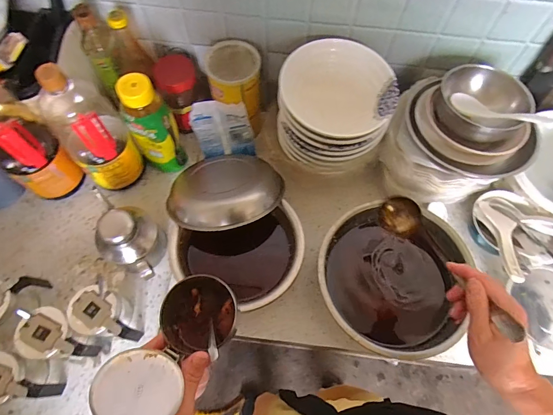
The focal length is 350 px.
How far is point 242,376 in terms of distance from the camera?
4.211 feet

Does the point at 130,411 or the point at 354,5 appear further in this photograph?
the point at 354,5

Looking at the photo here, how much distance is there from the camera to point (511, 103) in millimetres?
585

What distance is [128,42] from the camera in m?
0.673

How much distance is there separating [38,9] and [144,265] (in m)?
0.510

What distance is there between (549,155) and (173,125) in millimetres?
718

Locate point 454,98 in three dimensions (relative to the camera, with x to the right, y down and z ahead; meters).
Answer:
(0.315, -0.192, 0.622)

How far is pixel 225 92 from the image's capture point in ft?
2.155

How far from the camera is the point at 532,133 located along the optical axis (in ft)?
1.964

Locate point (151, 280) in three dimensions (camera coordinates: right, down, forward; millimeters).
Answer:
(-243, 142, 682)

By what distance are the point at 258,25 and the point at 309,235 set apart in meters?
0.411

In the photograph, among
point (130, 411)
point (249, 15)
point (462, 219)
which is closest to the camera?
point (130, 411)

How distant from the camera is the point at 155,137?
64.6 centimetres

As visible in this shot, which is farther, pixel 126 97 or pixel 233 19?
pixel 233 19

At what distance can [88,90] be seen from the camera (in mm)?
569

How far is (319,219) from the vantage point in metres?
0.737

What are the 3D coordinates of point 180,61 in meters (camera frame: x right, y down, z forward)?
(-0.181, -0.276, 0.665)

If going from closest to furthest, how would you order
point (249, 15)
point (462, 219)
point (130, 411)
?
point (130, 411) < point (249, 15) < point (462, 219)

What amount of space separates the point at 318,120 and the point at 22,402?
0.705 metres

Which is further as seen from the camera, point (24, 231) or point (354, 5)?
point (24, 231)

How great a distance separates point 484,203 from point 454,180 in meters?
0.108

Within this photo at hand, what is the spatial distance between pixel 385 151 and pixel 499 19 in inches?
10.81

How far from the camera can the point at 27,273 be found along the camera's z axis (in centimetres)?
66.8
